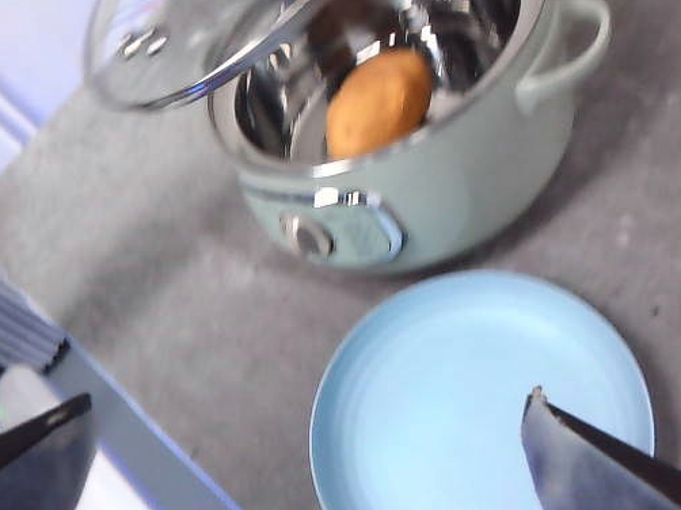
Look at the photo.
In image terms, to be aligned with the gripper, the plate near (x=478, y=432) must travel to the left.
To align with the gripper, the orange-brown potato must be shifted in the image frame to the left.
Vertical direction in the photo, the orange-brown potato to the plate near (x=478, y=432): down.
